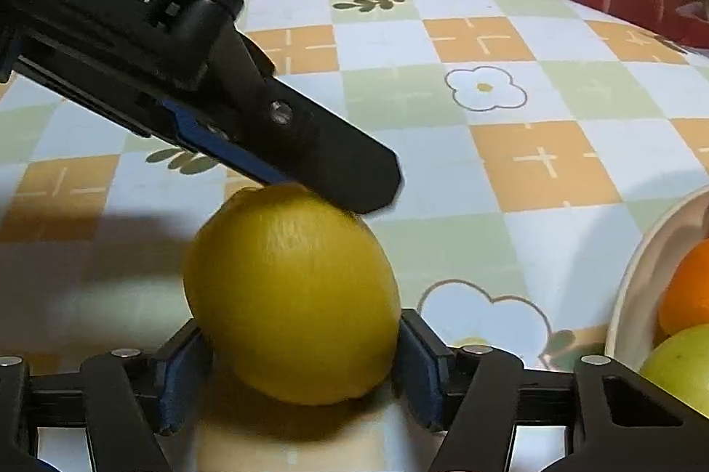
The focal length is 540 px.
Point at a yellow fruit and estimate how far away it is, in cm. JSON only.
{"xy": [291, 290], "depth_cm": 11.0}
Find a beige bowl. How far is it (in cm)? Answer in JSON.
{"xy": [683, 228], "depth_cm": 15.2}
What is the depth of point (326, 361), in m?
0.113
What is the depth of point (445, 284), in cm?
17.9
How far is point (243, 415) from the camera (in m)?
0.154
